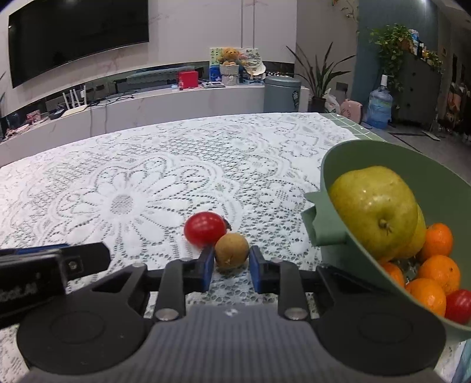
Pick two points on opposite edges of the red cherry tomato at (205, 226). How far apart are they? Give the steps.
Physical size: about 3.2 cm
Endpoints: (189, 242), (218, 215)
Size in the image = sqrt((218 - 189)^2 + (242 - 215)^2) = 40 px
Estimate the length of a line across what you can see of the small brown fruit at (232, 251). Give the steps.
Physical size: about 2.7 cm
Endpoints: (232, 232), (232, 268)
Size in the image = 268 - 232 = 36 px
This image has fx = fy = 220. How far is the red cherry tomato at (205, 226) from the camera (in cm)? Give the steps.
Depth = focal length * physical size / size in the image = 220 * 3.2 / 40 = 17.6 cm
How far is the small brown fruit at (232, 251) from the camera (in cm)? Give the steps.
Depth = focal length * physical size / size in the image = 220 * 2.7 / 36 = 16.5 cm
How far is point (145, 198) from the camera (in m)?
0.238
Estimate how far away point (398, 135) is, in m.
1.746
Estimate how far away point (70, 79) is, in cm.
115.1
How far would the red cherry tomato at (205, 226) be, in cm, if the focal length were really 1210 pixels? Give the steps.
Depth = focal length * physical size / size in the image = 1210 * 3.2 / 40 = 96.8 cm
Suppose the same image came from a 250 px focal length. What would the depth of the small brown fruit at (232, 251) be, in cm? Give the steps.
Depth = focal length * physical size / size in the image = 250 * 2.7 / 36 = 18.8 cm
